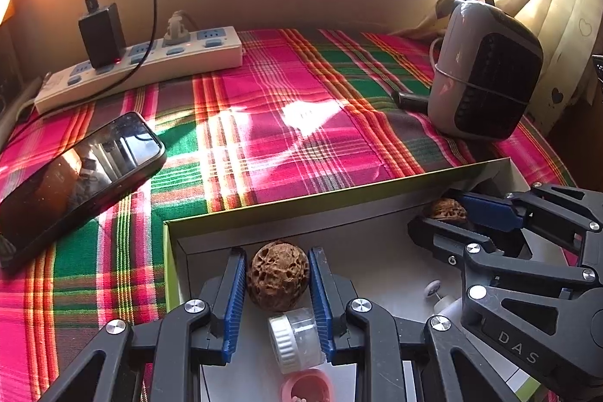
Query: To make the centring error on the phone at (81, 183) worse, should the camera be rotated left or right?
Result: Right
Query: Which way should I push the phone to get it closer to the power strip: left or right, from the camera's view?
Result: Right
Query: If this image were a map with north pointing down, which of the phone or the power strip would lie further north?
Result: The phone
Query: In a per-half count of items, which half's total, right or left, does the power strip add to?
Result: Left
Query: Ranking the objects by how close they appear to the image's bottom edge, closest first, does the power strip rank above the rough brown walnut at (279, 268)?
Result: No
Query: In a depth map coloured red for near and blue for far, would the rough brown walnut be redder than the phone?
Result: Yes
